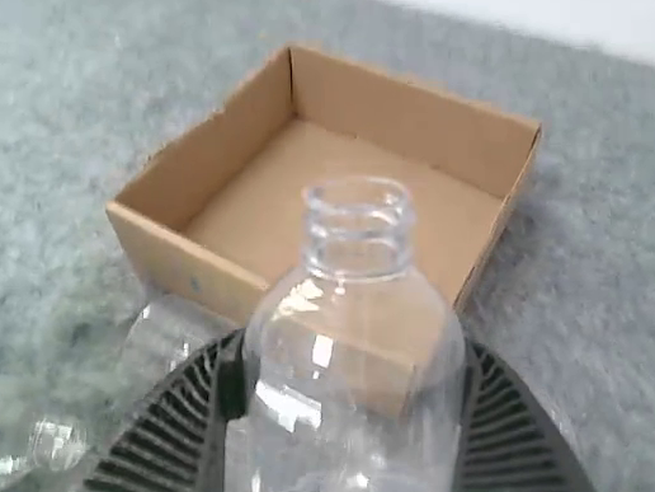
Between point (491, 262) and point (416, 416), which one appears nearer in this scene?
point (416, 416)

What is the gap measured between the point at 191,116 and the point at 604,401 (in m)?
0.29

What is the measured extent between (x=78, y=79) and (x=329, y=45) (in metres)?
0.18

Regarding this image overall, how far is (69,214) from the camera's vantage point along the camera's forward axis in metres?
0.32

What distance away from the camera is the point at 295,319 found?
0.381 feet

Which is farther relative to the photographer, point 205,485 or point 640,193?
point 640,193

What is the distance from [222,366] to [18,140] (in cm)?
31.4

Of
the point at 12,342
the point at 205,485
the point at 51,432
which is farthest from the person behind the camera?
the point at 12,342

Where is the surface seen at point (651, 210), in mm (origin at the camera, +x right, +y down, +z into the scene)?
(181, -20, 317)

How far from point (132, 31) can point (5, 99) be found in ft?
0.35

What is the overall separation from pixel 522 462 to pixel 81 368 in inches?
8.83

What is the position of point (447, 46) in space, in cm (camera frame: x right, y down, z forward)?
(8.8, -14.6, 42.0)

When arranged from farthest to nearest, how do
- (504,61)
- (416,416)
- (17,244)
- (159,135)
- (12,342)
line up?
(504,61)
(159,135)
(17,244)
(12,342)
(416,416)

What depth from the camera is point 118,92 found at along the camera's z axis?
39.2cm

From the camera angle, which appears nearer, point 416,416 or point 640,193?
point 416,416

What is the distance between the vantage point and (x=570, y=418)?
0.797ft

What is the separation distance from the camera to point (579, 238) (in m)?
0.31

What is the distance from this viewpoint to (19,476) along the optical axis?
0.23 m

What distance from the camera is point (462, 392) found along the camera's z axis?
0.11m

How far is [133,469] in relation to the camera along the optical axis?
0.09 meters

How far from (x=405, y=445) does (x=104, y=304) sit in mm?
211

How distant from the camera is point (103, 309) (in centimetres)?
28.2

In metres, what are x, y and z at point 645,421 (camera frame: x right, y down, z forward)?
(0.135, 0.074, 0.241)
